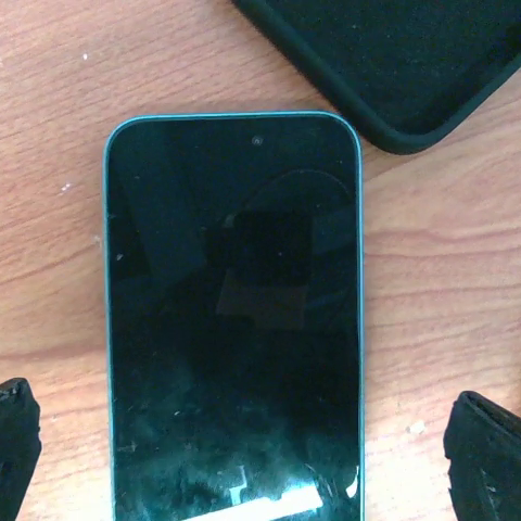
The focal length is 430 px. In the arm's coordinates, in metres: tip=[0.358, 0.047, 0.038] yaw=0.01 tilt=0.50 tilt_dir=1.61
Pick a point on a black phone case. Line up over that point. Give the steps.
Black phone case: pixel (406, 67)
Spot straight below the gripper: (246, 376)
Gap right in the image ≈ 0.046 m
Gap up in the image ≈ 0.086 m
Image right, in the arm's axes = (cos(yaw), sin(yaw)) = (cos(0.01), sin(0.01)) = (1.000, 0.010)
Image up, in the arm's axes = (-sin(yaw), cos(yaw)) = (-0.010, 1.000)
Move = gap right × image right + gap up × image up = 0.046 × (1.000, 0.010) + 0.086 × (-0.010, 1.000) = (0.045, 0.086) m
New position = tip + move = (0.358, 0.047) + (0.045, 0.086) = (0.403, 0.133) m
Length of the move = √(0.045² + 0.086²) = 0.097 m
Lined up to begin with (within 0.02 m)? 0.097 ≥ 0.02, so no
